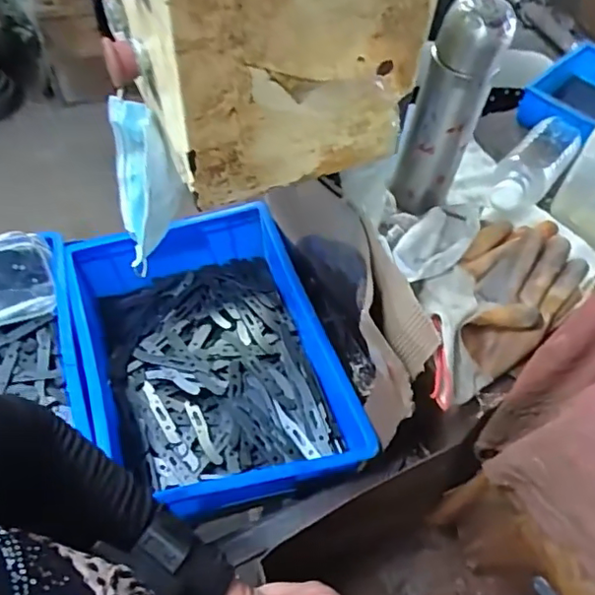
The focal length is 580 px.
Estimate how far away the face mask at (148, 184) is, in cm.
57.3
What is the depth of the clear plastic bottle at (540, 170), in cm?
71.8
